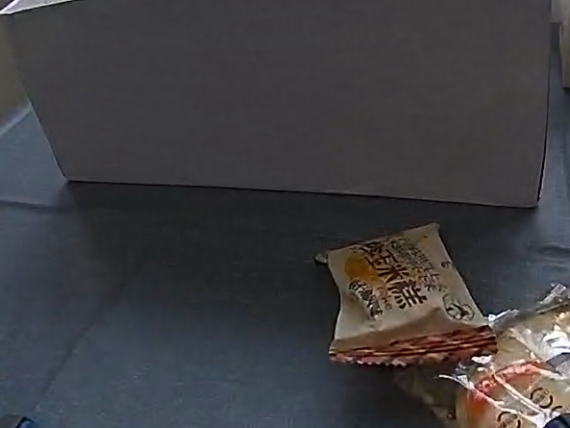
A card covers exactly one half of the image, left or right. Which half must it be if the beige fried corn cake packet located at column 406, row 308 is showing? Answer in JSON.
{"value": "left"}
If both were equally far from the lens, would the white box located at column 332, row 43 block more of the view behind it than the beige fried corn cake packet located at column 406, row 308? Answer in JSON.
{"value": "yes"}
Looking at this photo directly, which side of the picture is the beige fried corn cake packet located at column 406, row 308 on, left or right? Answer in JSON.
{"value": "right"}
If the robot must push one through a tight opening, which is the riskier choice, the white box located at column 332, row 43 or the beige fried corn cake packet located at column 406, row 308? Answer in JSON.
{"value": "the white box"}
